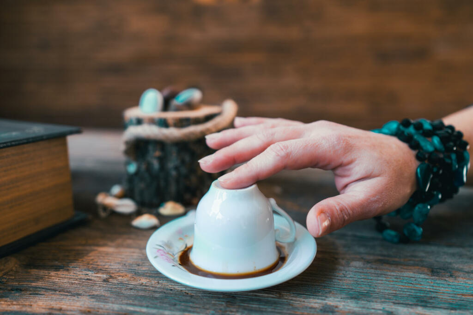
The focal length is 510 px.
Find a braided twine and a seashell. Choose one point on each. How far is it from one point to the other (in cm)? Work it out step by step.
Braided twine: at (179, 132), depth: about 46.7 cm
Seashell: at (120, 205), depth: about 46.0 cm
Offset in the image plane: about 8.4 cm
Depth offset = 46.7 - 46.0 = 0.7 cm
Total distance = sqrt(offset in the image plane^2 + depth offset^2) = sqrt(8.4^2 + 0.7^2) = 8.4 cm
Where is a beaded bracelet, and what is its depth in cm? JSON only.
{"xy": [428, 172], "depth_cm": 37.9}
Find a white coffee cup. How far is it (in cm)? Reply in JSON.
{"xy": [236, 231], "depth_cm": 33.0}
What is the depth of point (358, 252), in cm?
37.7
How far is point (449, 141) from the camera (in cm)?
39.4
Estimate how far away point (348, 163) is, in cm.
36.6
